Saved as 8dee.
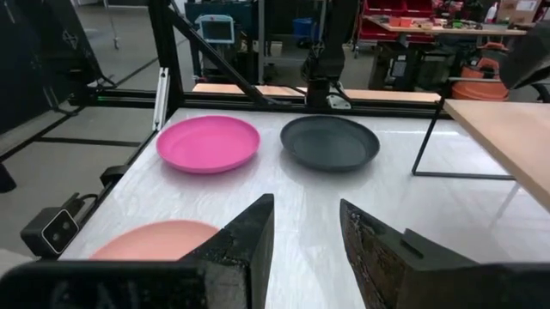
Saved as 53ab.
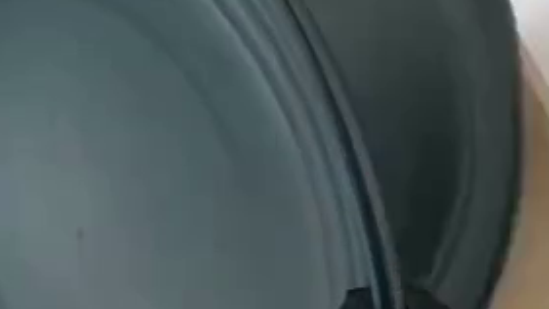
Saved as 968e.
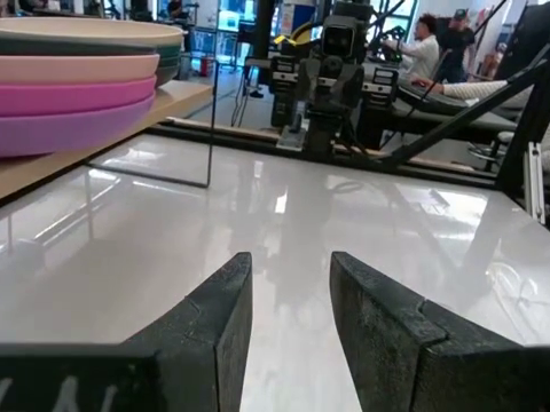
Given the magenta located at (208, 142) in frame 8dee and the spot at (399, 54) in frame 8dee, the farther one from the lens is the spot at (399, 54) in frame 8dee.
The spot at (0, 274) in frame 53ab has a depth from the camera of 0.20m.
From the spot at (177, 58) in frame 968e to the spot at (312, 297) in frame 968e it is 0.29m.
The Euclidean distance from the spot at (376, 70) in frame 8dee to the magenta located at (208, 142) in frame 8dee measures 2.54m.
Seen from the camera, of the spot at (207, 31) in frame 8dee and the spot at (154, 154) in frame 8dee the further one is the spot at (207, 31) in frame 8dee.
